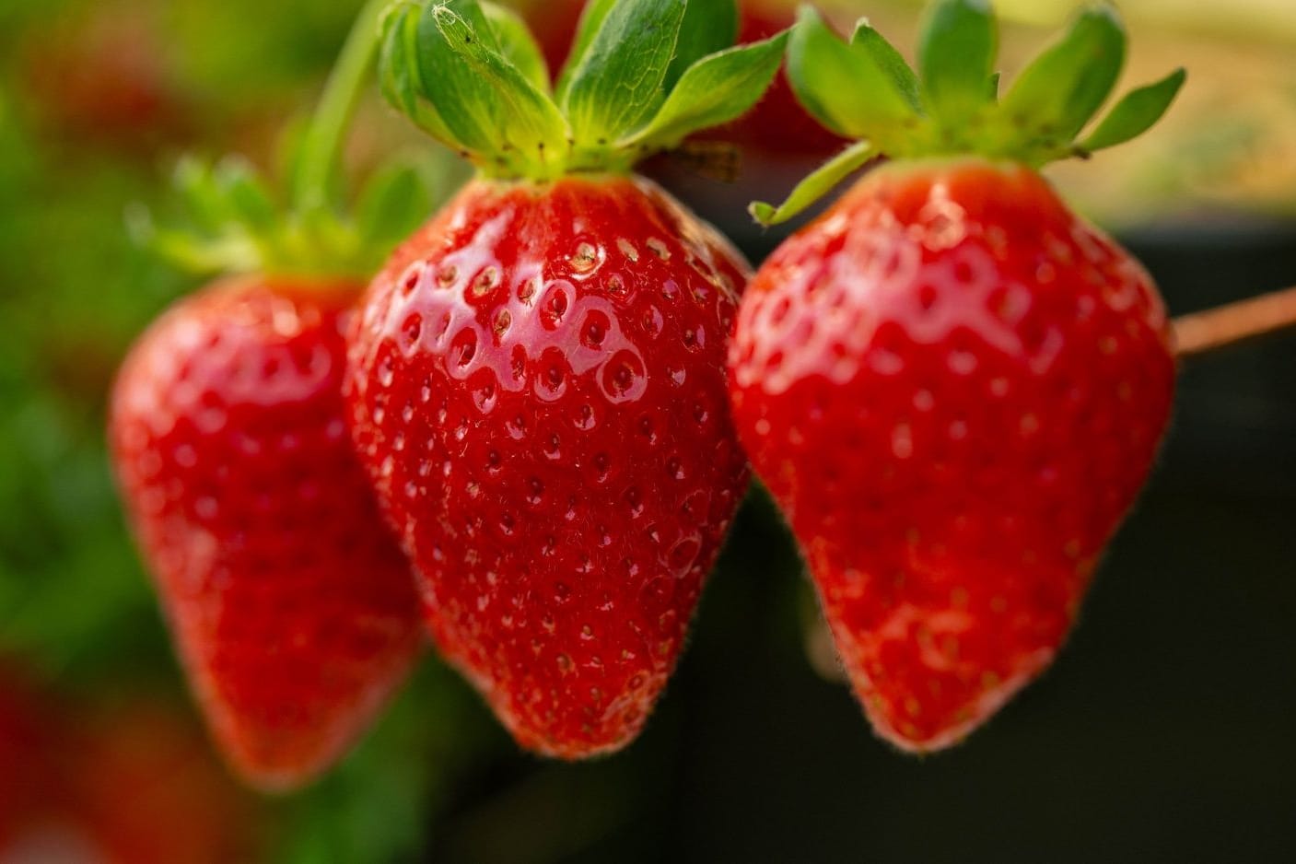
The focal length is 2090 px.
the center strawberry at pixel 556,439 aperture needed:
1.1 inches
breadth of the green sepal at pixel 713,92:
0.2 inches
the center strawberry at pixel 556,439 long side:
1.6 inches
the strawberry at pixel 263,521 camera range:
7.6 inches
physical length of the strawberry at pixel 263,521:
1.8 inches
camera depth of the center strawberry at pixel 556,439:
5.9 inches
